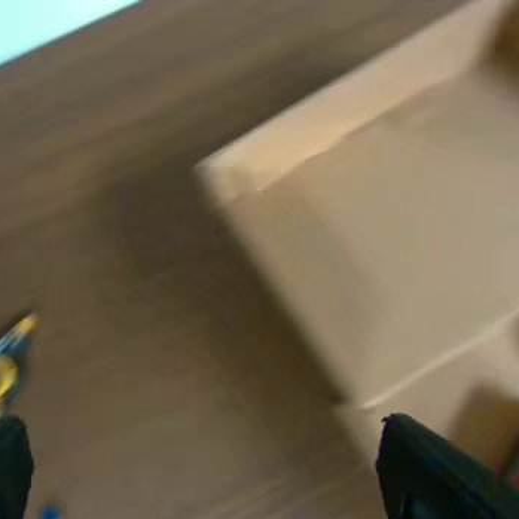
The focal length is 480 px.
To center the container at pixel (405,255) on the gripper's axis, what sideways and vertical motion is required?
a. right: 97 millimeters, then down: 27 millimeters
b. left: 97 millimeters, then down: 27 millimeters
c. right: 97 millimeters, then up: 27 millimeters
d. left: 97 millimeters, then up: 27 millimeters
a.
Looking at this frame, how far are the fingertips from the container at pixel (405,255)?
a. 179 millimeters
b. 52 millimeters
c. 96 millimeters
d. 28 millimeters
a.
